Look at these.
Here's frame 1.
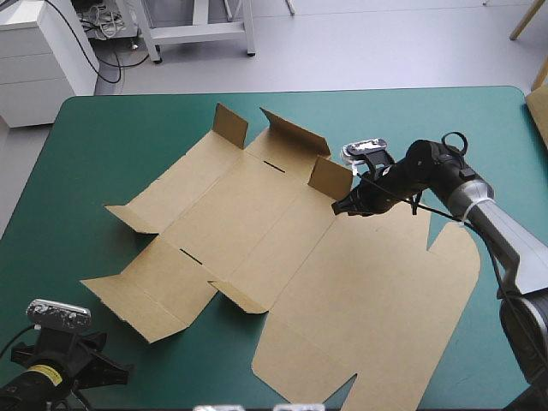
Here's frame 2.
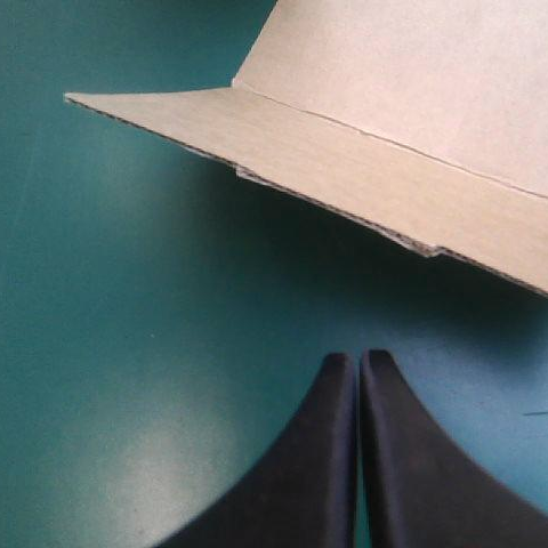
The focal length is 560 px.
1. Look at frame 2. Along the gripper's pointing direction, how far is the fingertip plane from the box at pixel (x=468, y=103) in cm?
approximately 14.5 cm
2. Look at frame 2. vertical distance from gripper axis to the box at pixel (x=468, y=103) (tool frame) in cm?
up 4.4 cm
